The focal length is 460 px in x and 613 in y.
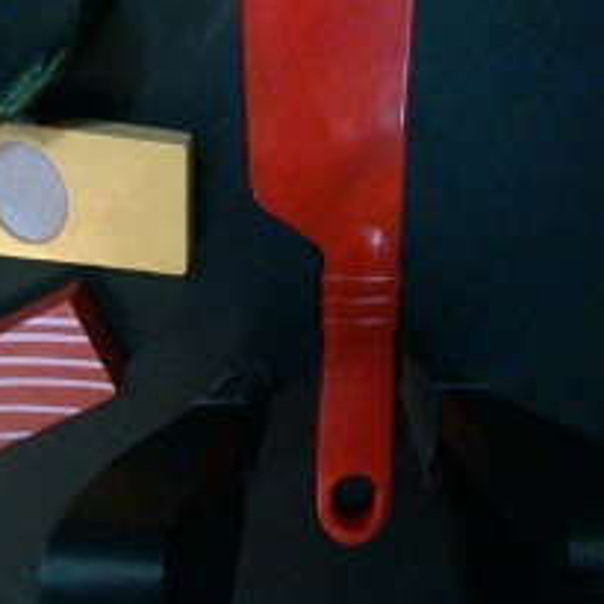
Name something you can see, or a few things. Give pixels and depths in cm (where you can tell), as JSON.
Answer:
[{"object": "dark green ring", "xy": [10, 75]}, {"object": "red striped block", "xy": [13, 387], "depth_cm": 11.8}, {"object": "red knife", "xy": [325, 163]}, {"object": "black table", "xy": [555, 163]}, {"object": "yellow block", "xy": [48, 198], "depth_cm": 10.6}]

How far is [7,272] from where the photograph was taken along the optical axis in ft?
0.385

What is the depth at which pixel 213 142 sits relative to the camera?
0.113m

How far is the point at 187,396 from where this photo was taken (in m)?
0.134

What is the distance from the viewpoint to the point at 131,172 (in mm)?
105

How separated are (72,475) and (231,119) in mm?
94

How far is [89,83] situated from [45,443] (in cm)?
7.9

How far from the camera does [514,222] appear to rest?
128mm

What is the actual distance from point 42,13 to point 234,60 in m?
0.042

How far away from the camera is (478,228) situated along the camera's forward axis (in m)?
0.127

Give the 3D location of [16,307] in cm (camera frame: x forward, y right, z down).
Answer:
(12.0, -7.5, 0.1)

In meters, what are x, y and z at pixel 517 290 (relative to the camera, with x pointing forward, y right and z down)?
(0.134, 0.063, -0.003)

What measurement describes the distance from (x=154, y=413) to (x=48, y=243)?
4.6cm

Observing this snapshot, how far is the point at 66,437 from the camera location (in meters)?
0.135

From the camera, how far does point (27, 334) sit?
11.4 cm
